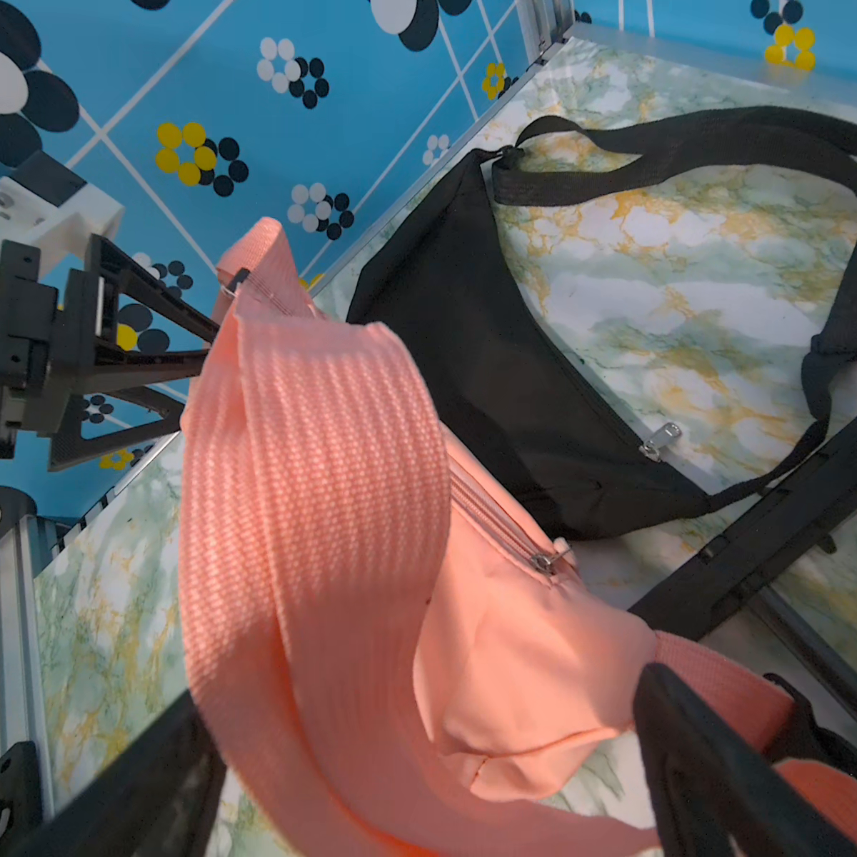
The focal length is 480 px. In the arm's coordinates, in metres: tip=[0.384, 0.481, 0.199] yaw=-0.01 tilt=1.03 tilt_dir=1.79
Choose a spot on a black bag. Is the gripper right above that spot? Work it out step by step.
Black bag: at (488, 373)
Spot straight below the gripper: (534, 705)
Offset right in the image ≈ -0.018 m
Offset up in the image ≈ 0.188 m
Image right, in the arm's axes = (cos(yaw), sin(yaw)) = (cos(-0.01), sin(-0.01)) = (1.000, -0.010)
Image up, in the arm's axes = (-sin(yaw), cos(yaw)) = (0.010, 1.000)
Move = offset right × image right + offset up × image up = -0.018 × (1.000, -0.010) + 0.188 × (0.010, 1.000) = (-0.016, 0.188) m
Target = tip + move = (0.384, 0.481) + (-0.016, 0.188) = (0.368, 0.669) m
Length of the move = √((-0.016)² + 0.188²) = 0.189 m
Lined up (within 0.02 m)? 0.189 ≥ 0.02, so no
